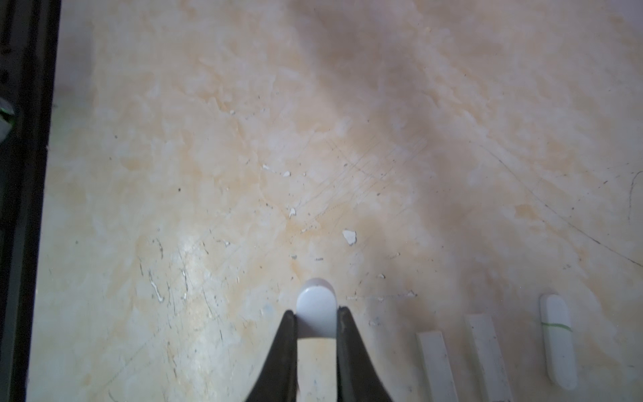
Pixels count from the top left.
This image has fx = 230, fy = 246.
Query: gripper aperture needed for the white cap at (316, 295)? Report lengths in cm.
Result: 1.7 cm
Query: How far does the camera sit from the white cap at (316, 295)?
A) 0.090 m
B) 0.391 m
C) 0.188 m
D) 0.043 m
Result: A)
